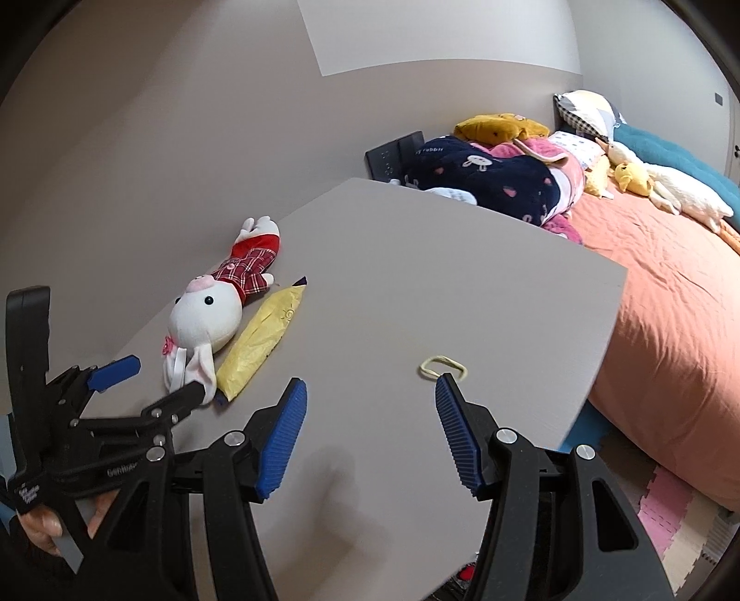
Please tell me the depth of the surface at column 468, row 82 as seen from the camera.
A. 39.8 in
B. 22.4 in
B
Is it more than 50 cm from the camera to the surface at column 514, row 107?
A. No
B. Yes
B
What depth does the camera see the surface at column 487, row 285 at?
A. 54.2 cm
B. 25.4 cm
B
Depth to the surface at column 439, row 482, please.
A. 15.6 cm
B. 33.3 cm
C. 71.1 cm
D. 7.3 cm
A
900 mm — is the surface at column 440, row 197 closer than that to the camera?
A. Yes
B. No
A
